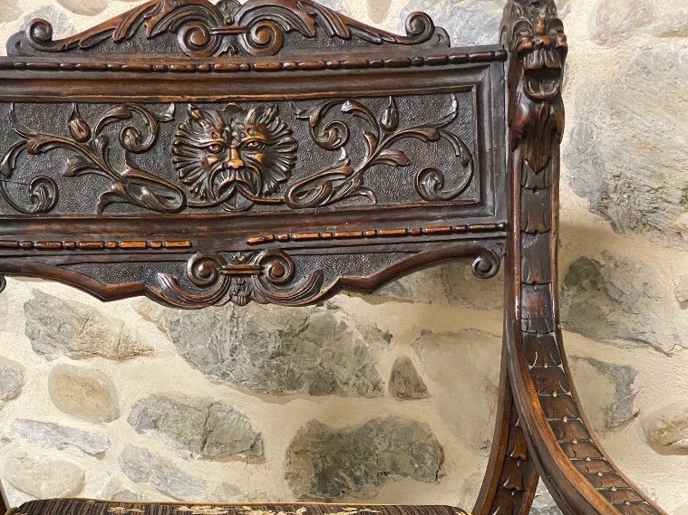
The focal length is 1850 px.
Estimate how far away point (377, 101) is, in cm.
178.0
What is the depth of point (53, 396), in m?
2.162
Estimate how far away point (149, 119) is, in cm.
176.7
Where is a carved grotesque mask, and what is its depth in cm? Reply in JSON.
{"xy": [233, 154], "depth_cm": 177.6}
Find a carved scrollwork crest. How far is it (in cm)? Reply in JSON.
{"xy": [224, 30], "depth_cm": 176.4}
